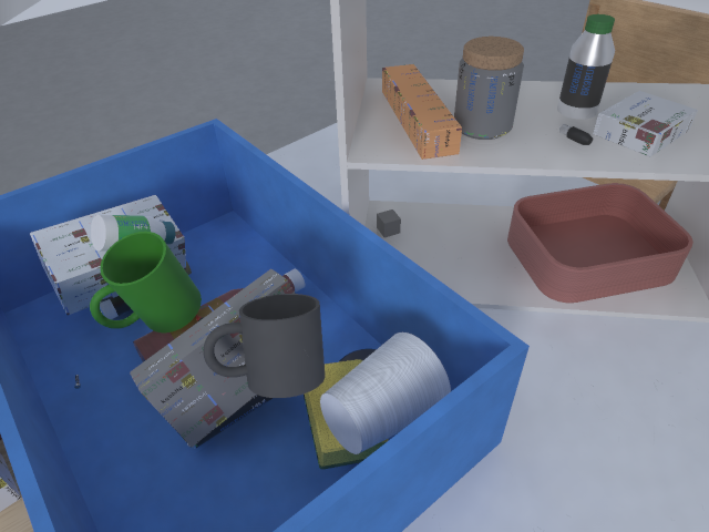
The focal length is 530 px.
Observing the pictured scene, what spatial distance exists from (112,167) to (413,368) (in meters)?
0.53

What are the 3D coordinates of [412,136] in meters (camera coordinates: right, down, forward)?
(0.070, -0.155, 0.638)

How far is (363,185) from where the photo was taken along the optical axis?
0.83 metres

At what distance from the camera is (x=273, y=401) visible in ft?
2.12

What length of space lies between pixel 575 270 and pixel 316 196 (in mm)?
354

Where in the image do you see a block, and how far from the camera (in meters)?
[388,223], 0.845 meters

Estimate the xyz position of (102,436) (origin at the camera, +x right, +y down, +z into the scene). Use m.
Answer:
(-0.293, 0.197, 0.619)

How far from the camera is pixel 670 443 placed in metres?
0.59

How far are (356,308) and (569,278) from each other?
28.9 cm

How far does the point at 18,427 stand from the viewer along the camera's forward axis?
17.59 inches

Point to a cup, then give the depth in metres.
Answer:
[384, 392], 0.490 metres

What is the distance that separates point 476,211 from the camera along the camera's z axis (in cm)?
90.7

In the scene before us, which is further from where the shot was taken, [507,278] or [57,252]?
[507,278]

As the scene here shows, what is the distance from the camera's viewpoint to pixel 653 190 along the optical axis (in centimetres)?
146.3

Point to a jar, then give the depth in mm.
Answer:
(489,87), 597 mm

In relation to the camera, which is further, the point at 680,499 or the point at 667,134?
the point at 667,134

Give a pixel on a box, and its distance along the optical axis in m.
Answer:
(421,112), 0.629 m

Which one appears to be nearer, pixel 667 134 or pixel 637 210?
pixel 667 134

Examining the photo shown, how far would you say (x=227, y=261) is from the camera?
84.0 centimetres

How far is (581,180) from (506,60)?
47.8cm

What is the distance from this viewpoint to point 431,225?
34.71 inches
